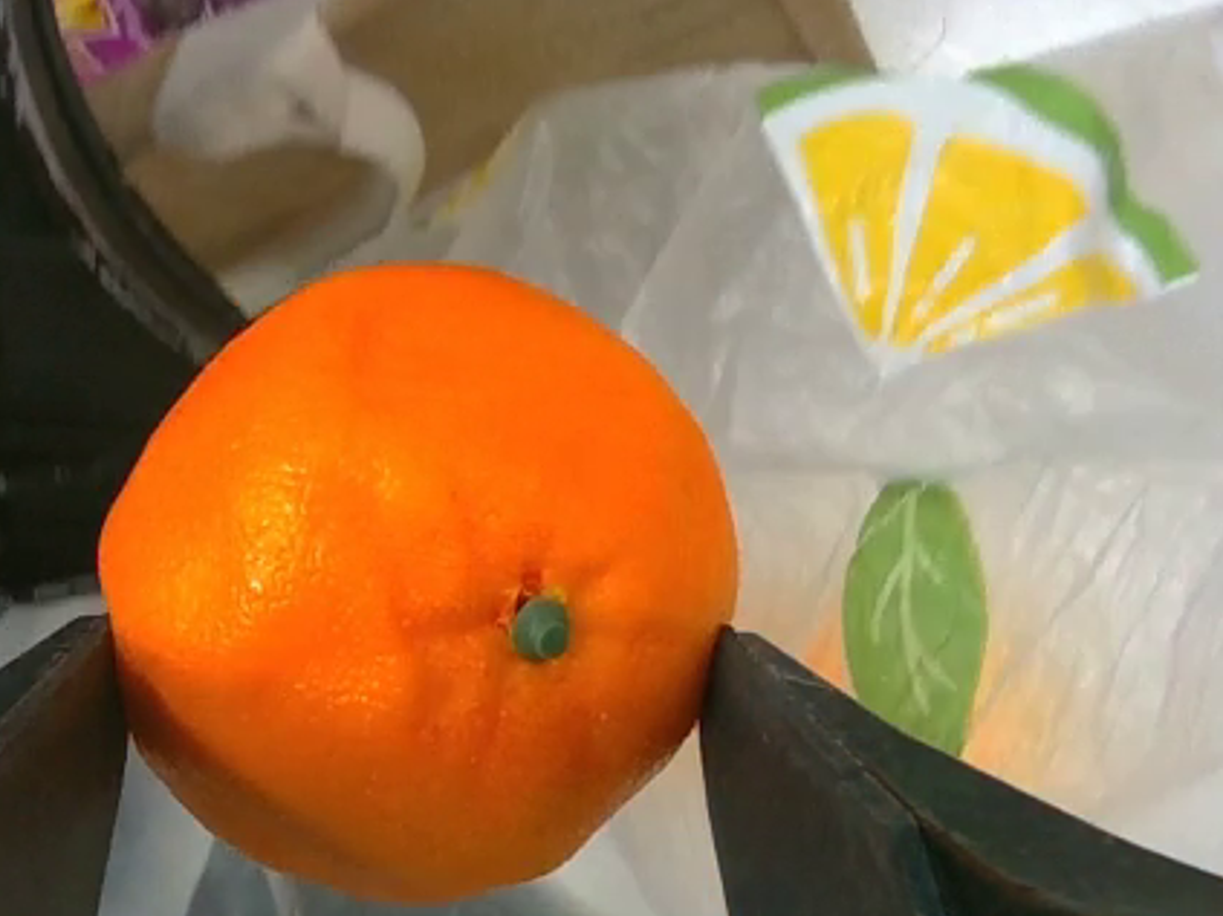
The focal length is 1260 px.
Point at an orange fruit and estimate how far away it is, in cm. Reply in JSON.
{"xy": [417, 541], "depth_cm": 12.0}
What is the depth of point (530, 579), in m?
0.120
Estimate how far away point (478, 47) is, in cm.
24.1
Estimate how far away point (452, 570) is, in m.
0.120
